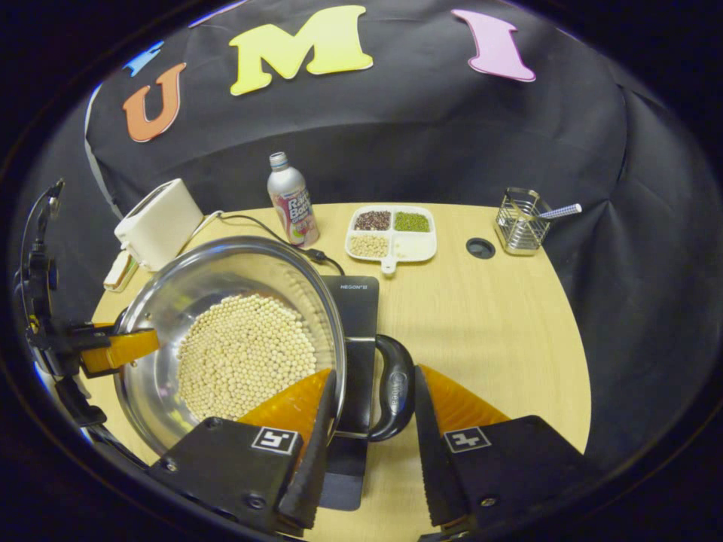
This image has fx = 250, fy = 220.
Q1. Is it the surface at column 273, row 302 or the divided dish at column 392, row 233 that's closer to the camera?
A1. The surface at column 273, row 302, I think.

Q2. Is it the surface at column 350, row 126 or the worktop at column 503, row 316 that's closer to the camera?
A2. The worktop at column 503, row 316, I think.

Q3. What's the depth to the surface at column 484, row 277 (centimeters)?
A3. It's 35.0 centimeters away.

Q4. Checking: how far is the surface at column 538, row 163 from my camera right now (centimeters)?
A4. It's roughly 43.8 centimeters from the lens.

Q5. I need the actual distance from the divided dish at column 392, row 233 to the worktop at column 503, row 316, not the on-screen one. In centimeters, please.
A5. About 24.6 centimeters, straight-line.

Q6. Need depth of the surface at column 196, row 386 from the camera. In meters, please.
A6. 0.186 meters or so.

